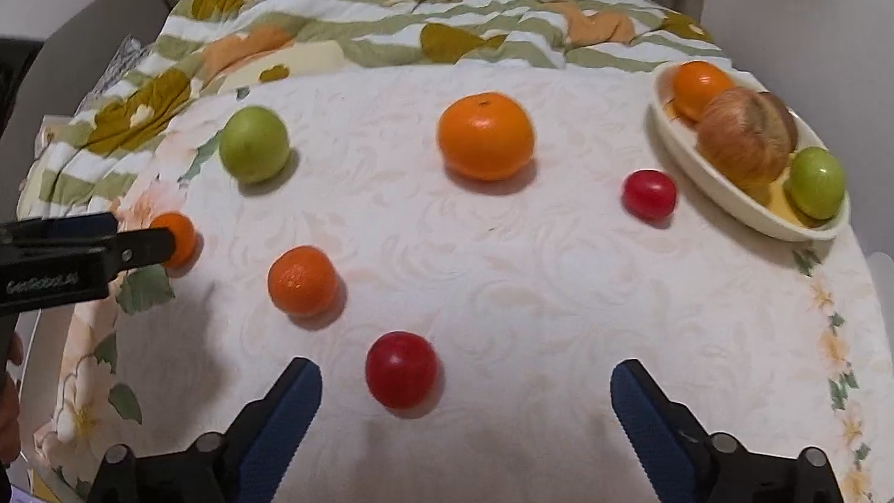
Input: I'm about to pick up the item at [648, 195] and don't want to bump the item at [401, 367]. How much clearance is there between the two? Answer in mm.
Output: 141
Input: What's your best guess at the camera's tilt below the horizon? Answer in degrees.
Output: 57
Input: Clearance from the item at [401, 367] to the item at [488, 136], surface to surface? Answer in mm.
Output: 98
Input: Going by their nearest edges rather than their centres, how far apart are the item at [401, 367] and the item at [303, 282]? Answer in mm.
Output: 36
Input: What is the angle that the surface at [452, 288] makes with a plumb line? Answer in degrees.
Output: 90
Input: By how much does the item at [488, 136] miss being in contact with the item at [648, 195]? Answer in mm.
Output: 58
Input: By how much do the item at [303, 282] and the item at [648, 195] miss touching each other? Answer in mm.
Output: 165
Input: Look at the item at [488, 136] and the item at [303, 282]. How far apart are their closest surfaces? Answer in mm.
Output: 85
